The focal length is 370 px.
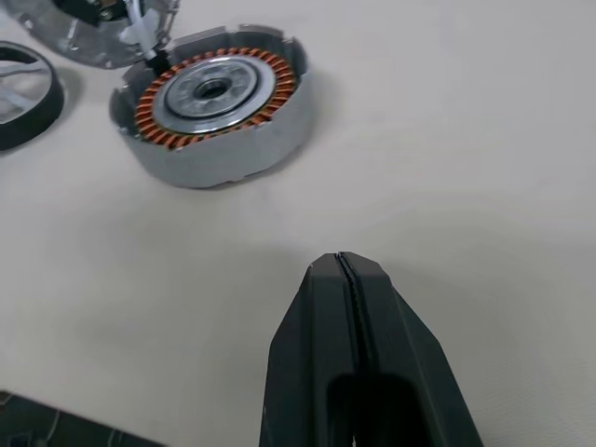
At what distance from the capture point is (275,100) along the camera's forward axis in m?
0.164

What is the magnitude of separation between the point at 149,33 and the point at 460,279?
18.1 cm

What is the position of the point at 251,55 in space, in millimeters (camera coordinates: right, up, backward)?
(-21, 86, -187)

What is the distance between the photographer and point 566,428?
0.098 meters

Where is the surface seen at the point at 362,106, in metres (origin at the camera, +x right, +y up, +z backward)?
(0.033, 0.056, -0.176)

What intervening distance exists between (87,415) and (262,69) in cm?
15.8

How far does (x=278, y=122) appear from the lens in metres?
0.155

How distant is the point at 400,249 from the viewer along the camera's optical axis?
0.132m

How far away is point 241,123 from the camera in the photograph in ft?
0.523

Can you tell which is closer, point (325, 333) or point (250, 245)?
point (325, 333)

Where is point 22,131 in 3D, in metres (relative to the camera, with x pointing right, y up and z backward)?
(-0.154, 0.052, -0.207)

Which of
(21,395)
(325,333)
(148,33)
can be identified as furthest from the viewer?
(148,33)

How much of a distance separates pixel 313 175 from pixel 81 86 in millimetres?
175

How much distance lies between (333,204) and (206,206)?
0.055 m

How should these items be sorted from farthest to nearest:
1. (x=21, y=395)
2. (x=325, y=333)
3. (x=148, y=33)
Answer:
(x=148, y=33), (x=21, y=395), (x=325, y=333)

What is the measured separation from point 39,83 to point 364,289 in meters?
0.252

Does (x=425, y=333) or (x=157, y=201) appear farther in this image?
(x=157, y=201)

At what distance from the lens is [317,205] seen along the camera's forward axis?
0.491 ft

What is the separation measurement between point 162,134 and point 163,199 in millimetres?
29

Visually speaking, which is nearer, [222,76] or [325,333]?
[325,333]

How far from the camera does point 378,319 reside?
0.065 m

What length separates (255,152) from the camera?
0.157 m

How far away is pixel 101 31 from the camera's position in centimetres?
16.7
